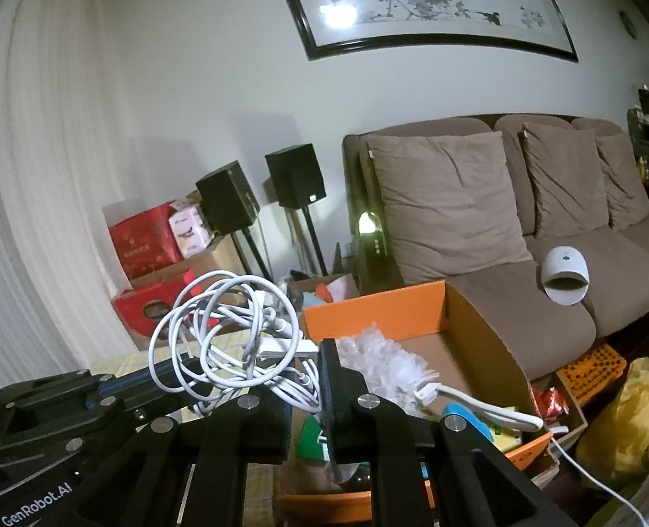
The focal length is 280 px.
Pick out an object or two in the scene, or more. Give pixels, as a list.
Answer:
- tangled white cable [230, 335]

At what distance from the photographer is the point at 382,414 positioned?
0.231 ft

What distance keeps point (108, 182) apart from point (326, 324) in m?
1.061

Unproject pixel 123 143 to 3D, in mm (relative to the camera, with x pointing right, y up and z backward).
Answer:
(-915, 572, -978)

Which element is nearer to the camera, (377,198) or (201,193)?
(201,193)

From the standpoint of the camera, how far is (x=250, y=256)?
126.9cm

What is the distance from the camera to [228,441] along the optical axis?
0.059 meters

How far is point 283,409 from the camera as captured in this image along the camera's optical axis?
0.078 meters

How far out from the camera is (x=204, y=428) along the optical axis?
6.7 centimetres

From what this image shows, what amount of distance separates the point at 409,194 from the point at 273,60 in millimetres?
806

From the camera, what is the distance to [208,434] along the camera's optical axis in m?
0.060

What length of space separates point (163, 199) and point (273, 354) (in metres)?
1.364

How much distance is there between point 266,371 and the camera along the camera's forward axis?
0.091 meters

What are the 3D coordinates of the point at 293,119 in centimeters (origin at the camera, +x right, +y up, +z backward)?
(-12.2, 61.2, -108.0)

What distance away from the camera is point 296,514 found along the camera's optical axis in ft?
0.566

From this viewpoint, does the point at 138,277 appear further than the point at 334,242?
No

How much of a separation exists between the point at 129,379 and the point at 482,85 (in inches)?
59.57

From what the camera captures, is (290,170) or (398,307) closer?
(398,307)
